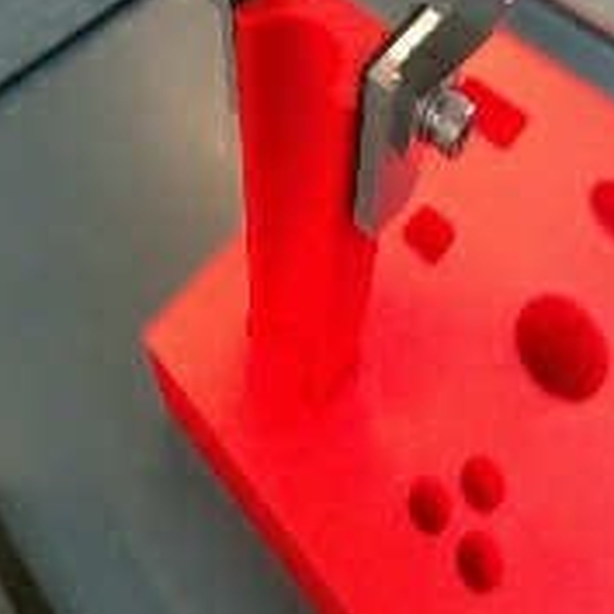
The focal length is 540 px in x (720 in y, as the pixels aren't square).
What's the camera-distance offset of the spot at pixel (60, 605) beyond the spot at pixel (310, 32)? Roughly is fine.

4in.

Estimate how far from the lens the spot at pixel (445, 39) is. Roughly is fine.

4in.

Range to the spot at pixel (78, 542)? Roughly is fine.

9in.

